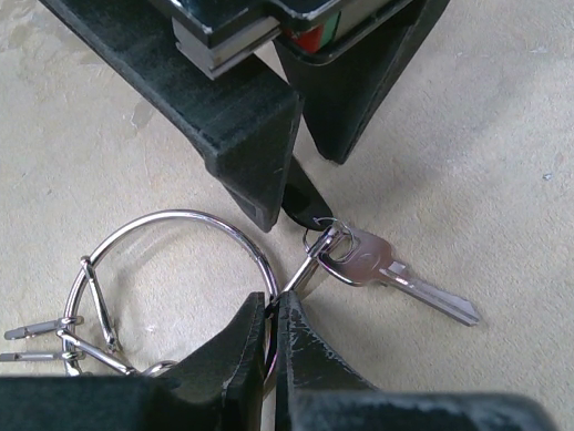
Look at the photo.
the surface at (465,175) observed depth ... 0.151 metres
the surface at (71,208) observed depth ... 0.202 metres
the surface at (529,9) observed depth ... 0.168 metres
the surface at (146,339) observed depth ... 0.165 metres
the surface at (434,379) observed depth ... 0.130 metres
